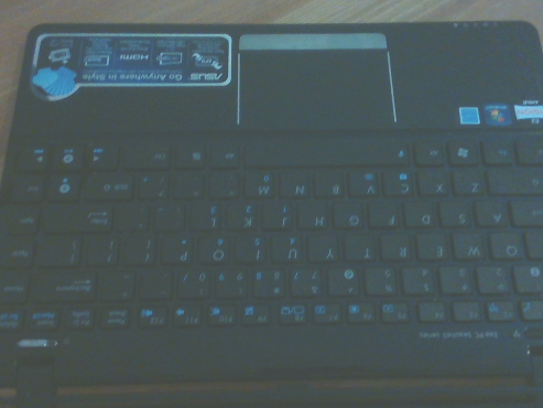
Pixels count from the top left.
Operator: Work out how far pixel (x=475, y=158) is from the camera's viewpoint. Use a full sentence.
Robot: The z-distance from the camera to pixel (x=475, y=158) is 358 millimetres.
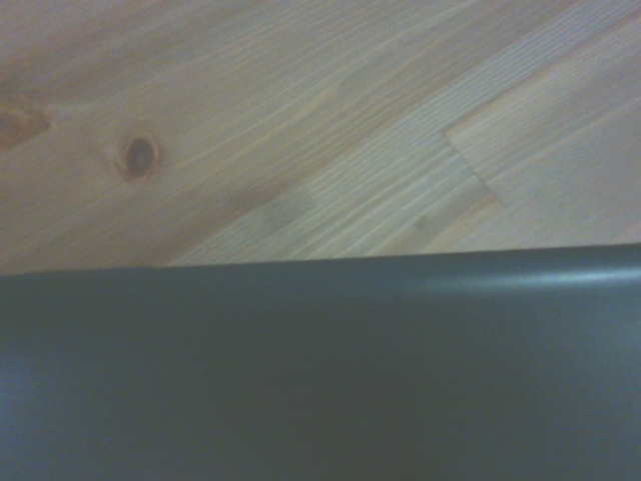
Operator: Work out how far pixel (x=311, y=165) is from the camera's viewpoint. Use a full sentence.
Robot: The z-distance from the camera to pixel (x=311, y=165) is 281 millimetres.
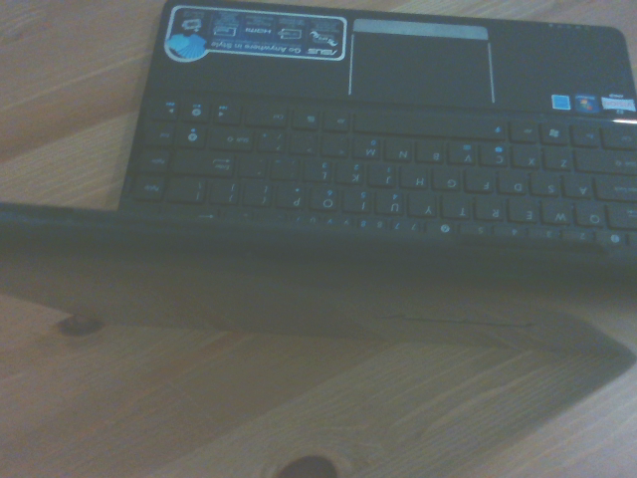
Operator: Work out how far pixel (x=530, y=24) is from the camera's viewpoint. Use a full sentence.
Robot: The z-distance from the camera to pixel (x=530, y=24) is 391 millimetres.
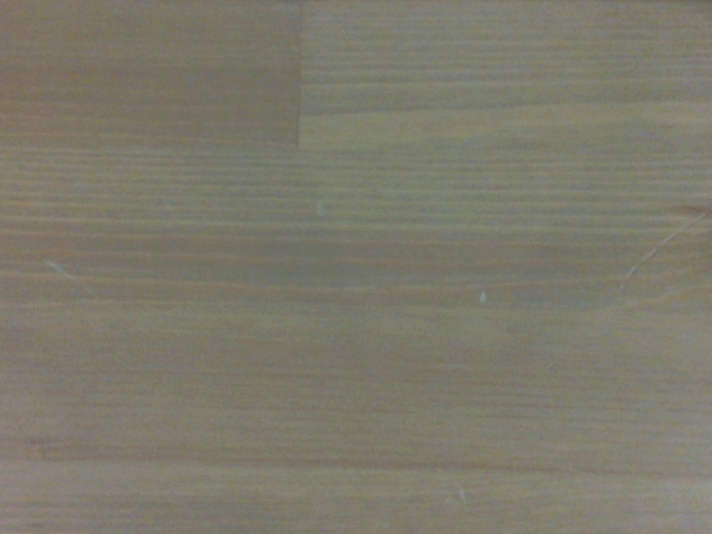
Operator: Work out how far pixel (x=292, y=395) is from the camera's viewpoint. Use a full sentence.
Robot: The z-distance from the camera to pixel (x=292, y=395) is 246 millimetres.
